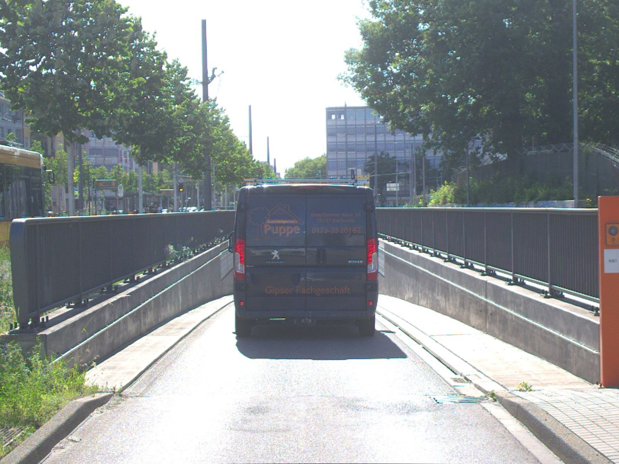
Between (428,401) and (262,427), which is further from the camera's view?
(428,401)

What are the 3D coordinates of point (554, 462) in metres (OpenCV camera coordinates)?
(1.57, 1.47, 8.50)

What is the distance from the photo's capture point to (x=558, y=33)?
6700cm

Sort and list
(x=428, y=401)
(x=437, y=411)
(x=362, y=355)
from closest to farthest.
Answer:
(x=437, y=411) < (x=428, y=401) < (x=362, y=355)

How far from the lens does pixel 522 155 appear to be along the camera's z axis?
68566 mm

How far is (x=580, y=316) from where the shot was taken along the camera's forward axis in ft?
42.6

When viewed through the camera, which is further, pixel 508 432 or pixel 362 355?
pixel 362 355

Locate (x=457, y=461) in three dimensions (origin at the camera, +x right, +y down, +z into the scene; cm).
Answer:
(96, 148, 862)

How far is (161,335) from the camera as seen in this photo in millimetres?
19223

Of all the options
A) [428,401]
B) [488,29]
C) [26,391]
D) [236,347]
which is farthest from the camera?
[488,29]

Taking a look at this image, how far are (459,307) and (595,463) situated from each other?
15534mm

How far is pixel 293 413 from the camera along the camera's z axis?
35.6 ft

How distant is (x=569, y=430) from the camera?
911 centimetres

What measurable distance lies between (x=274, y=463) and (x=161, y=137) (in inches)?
1001

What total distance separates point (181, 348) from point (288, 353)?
1.40 metres

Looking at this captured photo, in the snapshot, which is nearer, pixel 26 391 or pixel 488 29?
pixel 26 391

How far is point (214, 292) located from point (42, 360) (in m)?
19.6

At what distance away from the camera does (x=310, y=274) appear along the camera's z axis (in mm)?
17868

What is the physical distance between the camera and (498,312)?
18550mm

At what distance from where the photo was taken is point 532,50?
224 ft

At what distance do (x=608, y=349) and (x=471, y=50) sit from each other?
181ft

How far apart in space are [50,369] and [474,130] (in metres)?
60.4

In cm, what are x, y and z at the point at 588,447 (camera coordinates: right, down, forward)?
(176, 135, 835)
